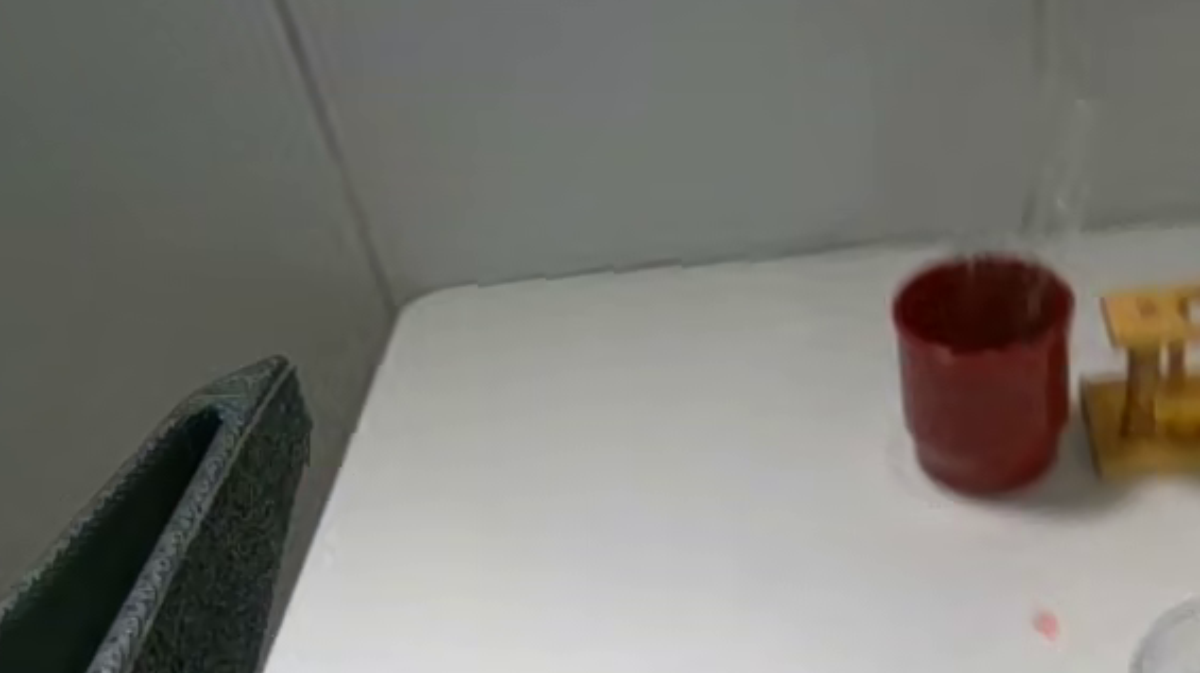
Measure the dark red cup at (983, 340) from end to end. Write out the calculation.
True span ≈ 11.1 cm
Edge pixels: (983, 255), (983, 493)
Span in pixels = 493 - 255 = 238 px
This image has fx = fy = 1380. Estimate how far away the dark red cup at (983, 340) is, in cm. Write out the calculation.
Distance from the camera = focal length × true span / span in pixels = 1380 × 11.1 / 238 = 64.4 cm
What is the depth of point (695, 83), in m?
0.769
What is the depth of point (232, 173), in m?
0.825
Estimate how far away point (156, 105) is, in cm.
79.5
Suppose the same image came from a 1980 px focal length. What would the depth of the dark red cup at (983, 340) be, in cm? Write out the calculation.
Distance from the camera = focal length × true span / span in pixels = 1980 × 11.1 / 238 = 92.3 cm
